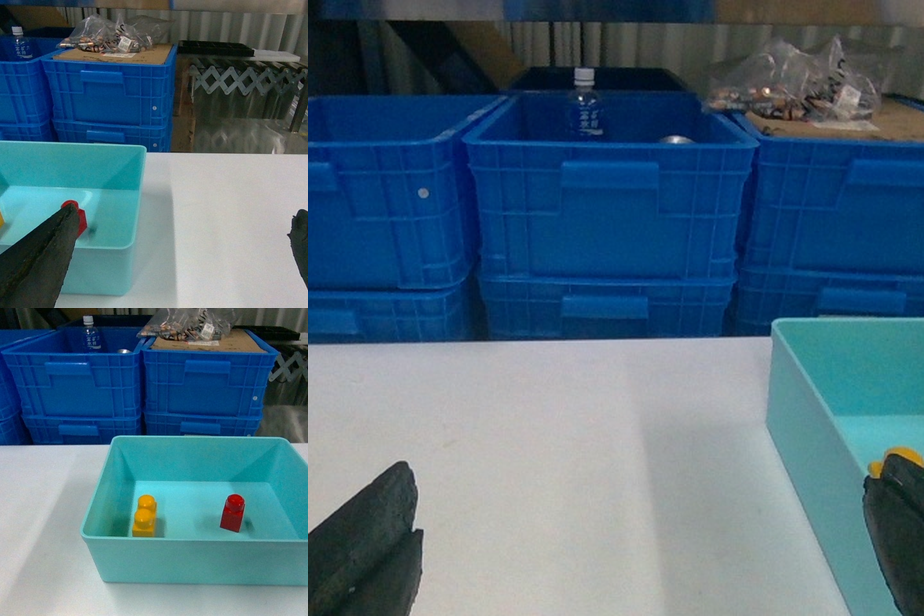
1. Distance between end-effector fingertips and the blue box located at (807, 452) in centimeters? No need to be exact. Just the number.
33
